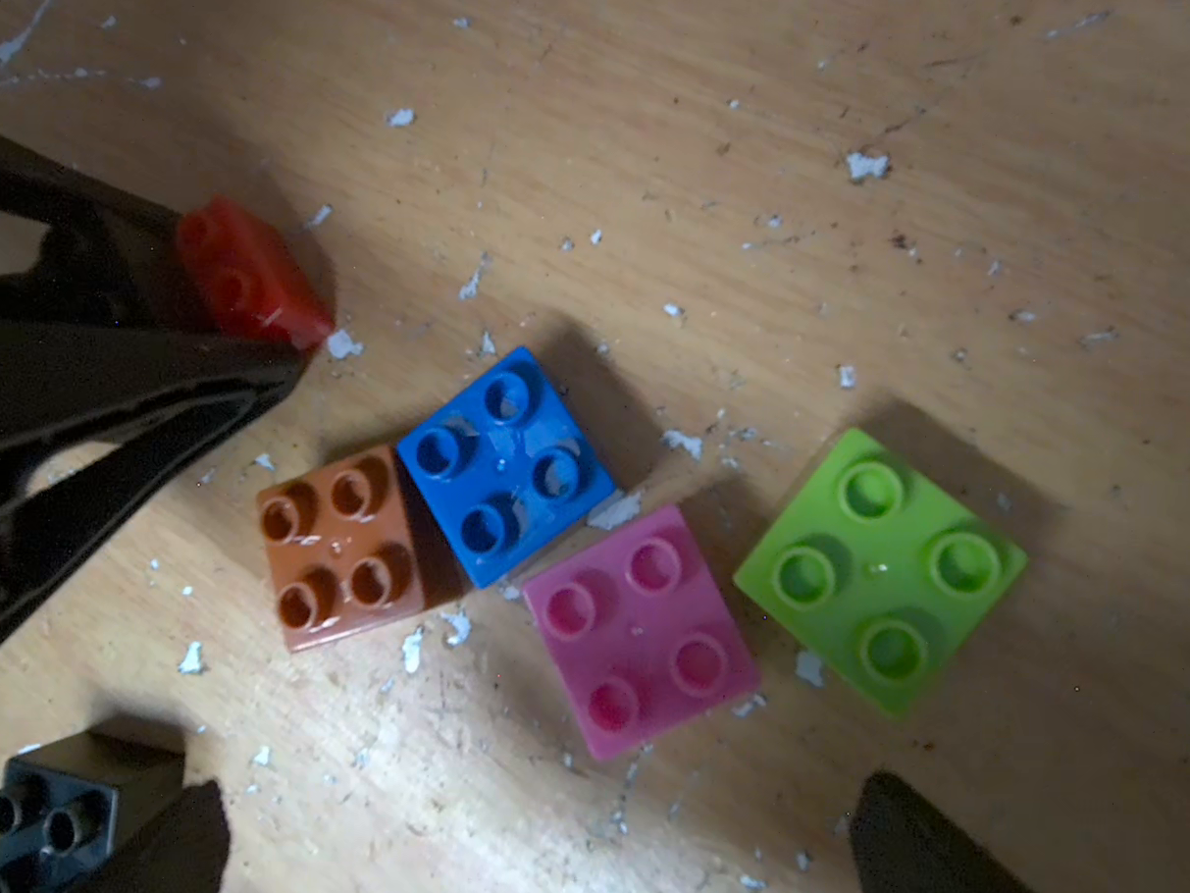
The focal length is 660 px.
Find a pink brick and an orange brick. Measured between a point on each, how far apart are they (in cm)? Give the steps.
Pink brick: pixel (639, 627), depth ≈ 11.3 cm
Orange brick: pixel (331, 516), depth ≈ 13.0 cm
Difference in the image plane ≈ 6.0 cm
Depth difference = 13.0 - 11.3 = 1.7 cm
Distance = √(difference in the image plane² + depth difference²) = √(6.0² + 1.7²) = 6.2 cm
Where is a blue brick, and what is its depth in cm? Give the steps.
Position in the image: (507, 472)
Opposite edges: (454, 399), (551, 539)
Size in the image = √((551 - 454)² + (539 - 399)²) = 170 px
Physical size ≈ 3.1 cm
Distance from the camera = focal length × physical size / size in the image = 660 × 3.1 / 170 = 12.0 cm
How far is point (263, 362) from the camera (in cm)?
13.8
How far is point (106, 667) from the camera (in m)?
0.164
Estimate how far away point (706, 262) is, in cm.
13.6
